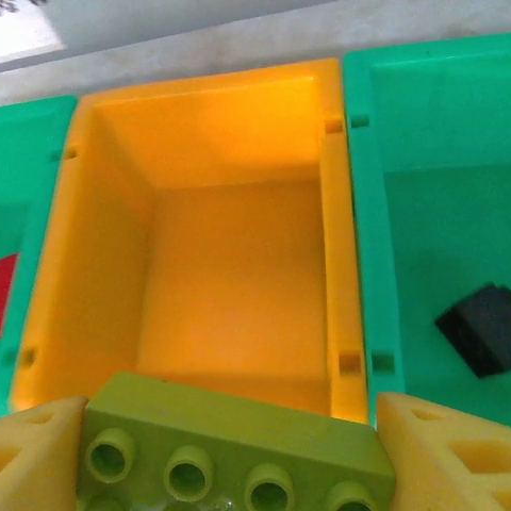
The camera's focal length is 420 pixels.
Distance from the claw tips to the orange bin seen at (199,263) is estimated at 149 mm.
